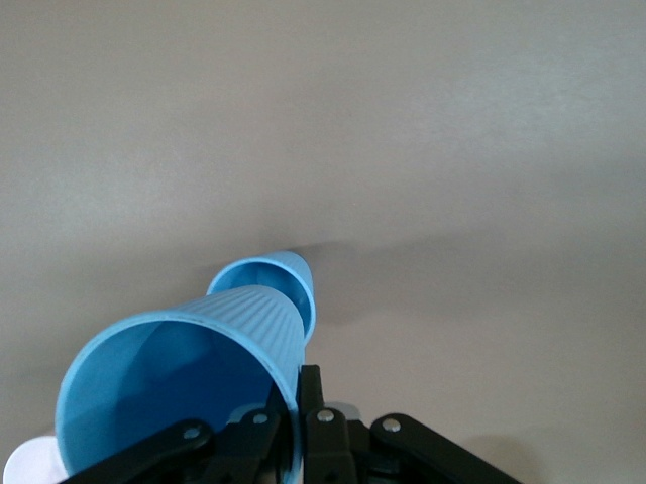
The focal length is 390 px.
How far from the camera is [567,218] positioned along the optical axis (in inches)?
14.27

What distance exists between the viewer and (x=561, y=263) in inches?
14.57

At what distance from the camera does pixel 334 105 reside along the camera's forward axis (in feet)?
1.188

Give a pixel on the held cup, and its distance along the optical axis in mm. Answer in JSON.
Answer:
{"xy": [183, 392], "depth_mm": 187}

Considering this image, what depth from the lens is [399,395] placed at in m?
0.408

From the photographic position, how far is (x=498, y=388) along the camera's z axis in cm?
39.7

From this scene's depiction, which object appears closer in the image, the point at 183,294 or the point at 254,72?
the point at 254,72

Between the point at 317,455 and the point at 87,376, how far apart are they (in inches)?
3.71

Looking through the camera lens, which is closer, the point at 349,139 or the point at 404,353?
the point at 349,139

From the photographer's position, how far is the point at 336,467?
0.088 meters

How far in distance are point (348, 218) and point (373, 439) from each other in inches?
11.17

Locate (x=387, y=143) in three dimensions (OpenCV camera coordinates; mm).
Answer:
(57, -93, 364)

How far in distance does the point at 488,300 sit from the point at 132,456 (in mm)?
352

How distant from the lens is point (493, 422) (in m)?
0.405

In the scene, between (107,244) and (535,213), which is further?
(107,244)

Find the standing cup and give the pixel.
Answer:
(266, 285)

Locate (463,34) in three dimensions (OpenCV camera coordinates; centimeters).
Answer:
(12.2, -18.5, 34.3)

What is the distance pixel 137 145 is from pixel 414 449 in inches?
15.07

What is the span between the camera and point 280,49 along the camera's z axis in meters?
0.357
